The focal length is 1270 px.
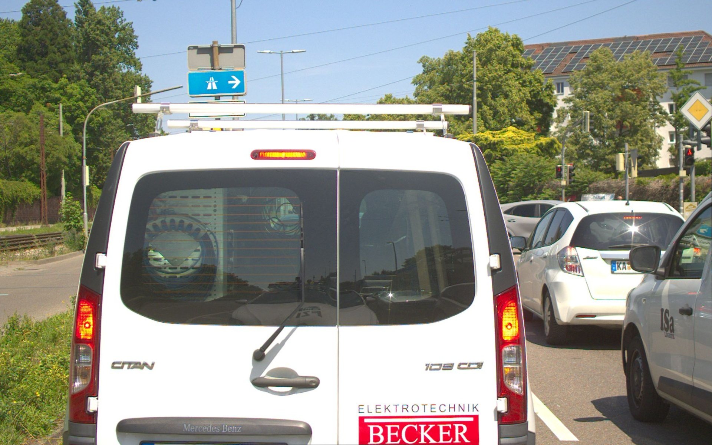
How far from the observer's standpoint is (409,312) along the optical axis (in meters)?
4.62

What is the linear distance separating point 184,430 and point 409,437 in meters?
0.78

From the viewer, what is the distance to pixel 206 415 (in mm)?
4396

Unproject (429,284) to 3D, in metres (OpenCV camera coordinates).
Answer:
(0.28, 0.25, 4.69)

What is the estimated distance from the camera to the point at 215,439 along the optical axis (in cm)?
436

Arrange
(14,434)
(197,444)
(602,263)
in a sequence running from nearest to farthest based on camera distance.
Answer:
(197,444) → (14,434) → (602,263)

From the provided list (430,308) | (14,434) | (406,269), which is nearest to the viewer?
(430,308)

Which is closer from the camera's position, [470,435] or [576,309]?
[470,435]

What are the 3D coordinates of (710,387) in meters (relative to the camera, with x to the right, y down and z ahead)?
(2.01, 0.95, 7.14)

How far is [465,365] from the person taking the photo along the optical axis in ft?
14.6

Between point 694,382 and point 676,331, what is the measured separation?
0.56 meters

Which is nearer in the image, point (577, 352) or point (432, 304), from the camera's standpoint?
point (432, 304)

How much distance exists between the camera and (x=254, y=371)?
4.38m

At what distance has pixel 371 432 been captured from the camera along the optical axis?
14.4 ft

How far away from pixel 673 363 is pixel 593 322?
4.75m

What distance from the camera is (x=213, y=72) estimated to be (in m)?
26.2

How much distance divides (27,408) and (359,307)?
3.61 metres

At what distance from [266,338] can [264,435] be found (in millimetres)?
330

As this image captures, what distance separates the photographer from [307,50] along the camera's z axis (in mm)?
60346

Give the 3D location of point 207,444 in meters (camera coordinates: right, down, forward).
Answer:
(-0.50, 0.77, 4.38)

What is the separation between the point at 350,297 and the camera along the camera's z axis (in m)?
4.40

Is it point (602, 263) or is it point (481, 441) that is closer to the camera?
point (481, 441)

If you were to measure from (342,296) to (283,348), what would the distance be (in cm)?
28
